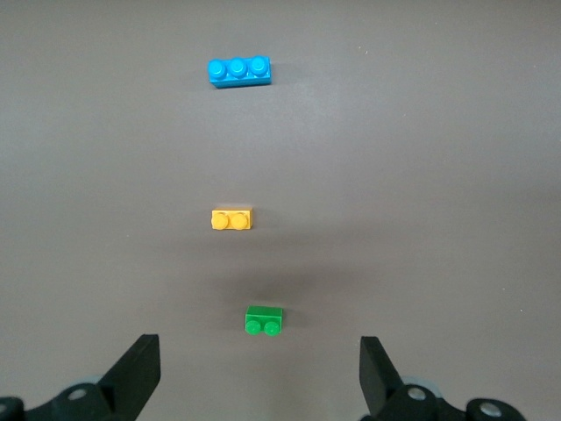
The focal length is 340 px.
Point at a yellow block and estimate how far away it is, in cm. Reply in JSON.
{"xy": [226, 218], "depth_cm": 55.1}
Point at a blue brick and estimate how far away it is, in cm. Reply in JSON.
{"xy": [237, 72], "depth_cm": 51.8}
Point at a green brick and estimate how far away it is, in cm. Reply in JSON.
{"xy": [261, 319], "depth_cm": 58.3}
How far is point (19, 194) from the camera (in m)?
0.594
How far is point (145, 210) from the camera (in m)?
0.596
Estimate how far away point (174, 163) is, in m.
0.582
